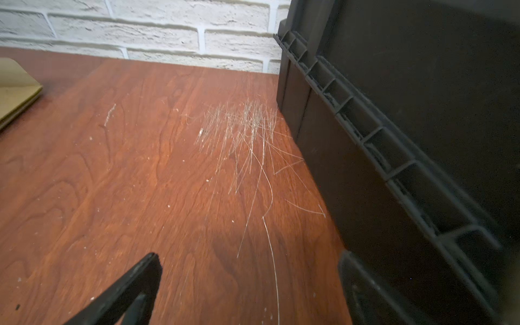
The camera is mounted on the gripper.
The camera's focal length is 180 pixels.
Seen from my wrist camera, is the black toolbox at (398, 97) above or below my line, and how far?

up: 2.8 inches

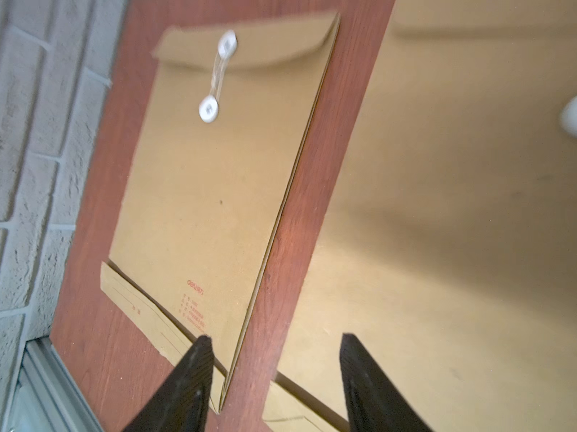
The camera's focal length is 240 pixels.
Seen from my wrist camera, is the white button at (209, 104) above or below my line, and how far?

up: 2.7 inches

